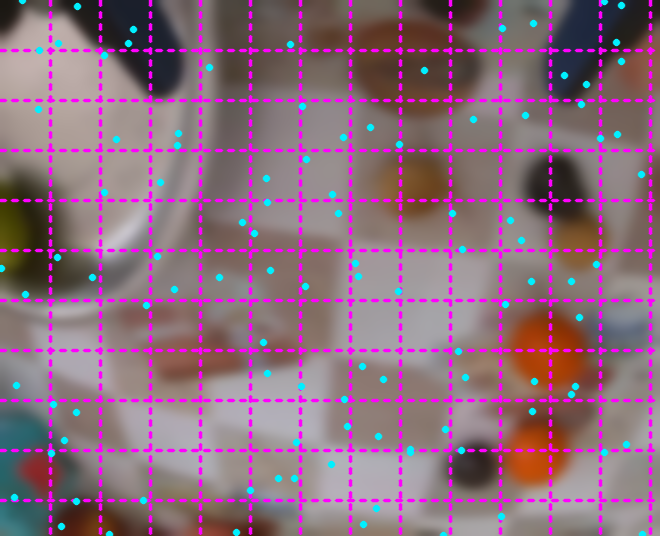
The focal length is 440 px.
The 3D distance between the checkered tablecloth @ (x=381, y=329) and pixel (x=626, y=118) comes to 15.1 cm.
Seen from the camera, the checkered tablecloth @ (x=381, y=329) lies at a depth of 20.7 cm.
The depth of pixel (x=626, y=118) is 15.2 cm.
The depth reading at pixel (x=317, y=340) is 21.3 cm.
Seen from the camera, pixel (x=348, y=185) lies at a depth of 18.2 cm.
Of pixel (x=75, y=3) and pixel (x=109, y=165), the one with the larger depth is pixel (x=109, y=165).
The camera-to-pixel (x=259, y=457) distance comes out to 25.1 cm.
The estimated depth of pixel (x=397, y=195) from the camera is 16.2 cm.
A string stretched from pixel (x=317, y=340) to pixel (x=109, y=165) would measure 13.4 cm.
